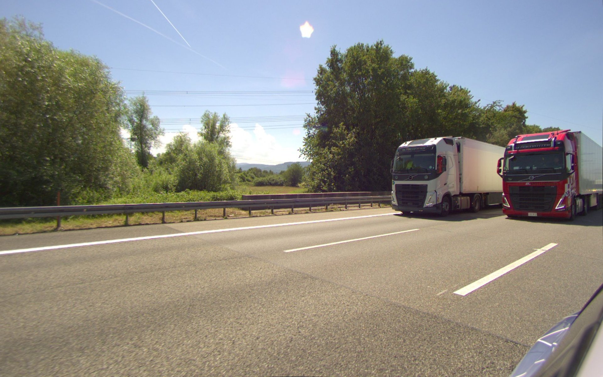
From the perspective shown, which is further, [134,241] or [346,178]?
[346,178]

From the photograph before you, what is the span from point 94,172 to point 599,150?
29.0 m

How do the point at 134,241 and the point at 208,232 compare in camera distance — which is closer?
the point at 134,241

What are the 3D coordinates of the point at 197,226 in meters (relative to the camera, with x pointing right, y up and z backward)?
(-3.53, -1.40, -11.03)

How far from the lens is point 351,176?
85.8ft

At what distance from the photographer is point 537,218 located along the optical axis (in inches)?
539

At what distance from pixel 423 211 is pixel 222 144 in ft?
100

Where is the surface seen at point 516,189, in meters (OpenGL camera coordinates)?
(10.07, -0.23, -14.31)

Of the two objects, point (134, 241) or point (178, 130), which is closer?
point (134, 241)

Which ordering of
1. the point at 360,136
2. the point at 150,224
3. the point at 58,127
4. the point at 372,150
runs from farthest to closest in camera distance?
the point at 360,136 → the point at 372,150 → the point at 58,127 → the point at 150,224

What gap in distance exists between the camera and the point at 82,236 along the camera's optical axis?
28.9 feet

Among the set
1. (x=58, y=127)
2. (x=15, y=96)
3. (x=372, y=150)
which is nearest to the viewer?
(x=15, y=96)

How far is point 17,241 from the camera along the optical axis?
8029 millimetres

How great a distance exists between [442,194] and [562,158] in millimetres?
5273

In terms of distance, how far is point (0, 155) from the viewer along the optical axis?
15.6 m

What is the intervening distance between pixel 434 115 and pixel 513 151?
1918 cm

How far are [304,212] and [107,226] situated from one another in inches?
347

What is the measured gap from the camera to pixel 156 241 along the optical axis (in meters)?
8.13

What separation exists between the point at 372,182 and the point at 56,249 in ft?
80.5

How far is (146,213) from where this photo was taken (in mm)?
13421

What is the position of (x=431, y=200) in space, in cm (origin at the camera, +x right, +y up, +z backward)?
(642, -74, -1493)

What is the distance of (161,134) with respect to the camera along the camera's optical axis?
43.4 m

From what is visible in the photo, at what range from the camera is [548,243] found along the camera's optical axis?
25.0 feet
